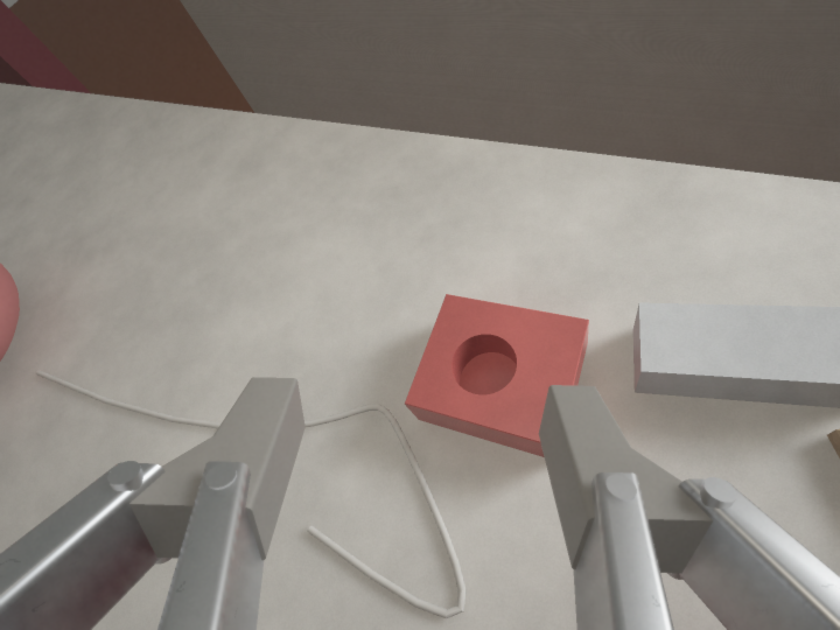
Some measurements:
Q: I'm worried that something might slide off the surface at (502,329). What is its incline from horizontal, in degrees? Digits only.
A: 1
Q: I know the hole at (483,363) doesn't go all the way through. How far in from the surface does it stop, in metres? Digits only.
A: 0.022
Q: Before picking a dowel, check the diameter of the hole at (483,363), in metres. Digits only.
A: 0.032
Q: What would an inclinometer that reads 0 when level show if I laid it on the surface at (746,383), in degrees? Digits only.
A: 89
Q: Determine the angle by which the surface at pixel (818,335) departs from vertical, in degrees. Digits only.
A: 90
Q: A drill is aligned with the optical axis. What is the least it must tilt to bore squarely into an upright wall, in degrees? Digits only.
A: 57
